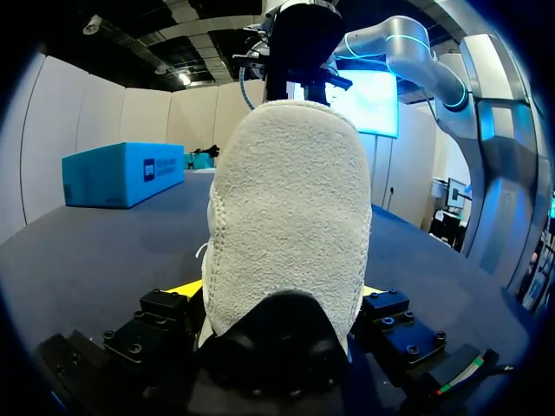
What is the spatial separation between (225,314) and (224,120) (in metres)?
2.544

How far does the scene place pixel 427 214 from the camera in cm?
209.2

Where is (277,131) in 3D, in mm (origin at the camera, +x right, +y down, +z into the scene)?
(1, -28, 59)

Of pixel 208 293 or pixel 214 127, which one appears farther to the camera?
pixel 214 127

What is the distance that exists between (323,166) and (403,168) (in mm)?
2674

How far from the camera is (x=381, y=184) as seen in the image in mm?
2115

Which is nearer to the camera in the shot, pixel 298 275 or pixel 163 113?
pixel 298 275

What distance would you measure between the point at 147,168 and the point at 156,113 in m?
2.527

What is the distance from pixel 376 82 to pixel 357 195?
1.827 meters

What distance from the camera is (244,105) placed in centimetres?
205.5

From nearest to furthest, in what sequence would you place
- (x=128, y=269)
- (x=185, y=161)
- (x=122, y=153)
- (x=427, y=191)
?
(x=128, y=269), (x=122, y=153), (x=185, y=161), (x=427, y=191)

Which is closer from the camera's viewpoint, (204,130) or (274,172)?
(274,172)

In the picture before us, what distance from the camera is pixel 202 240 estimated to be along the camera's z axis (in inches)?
8.74

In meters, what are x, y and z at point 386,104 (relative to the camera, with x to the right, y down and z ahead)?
(0.965, -0.944, 1.180)

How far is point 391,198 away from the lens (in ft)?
6.986

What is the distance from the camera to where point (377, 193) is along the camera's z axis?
2157 mm

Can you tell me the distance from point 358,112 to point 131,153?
5.554ft

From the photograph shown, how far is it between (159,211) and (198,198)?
4.83 inches

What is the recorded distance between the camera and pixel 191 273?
0.155 meters

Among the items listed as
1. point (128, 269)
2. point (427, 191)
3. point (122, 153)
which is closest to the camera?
point (128, 269)

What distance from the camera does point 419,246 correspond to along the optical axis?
0.241m

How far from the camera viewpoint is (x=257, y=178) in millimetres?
60

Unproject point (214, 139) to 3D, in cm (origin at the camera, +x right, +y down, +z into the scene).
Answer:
(-82.8, -98.3, 225.4)
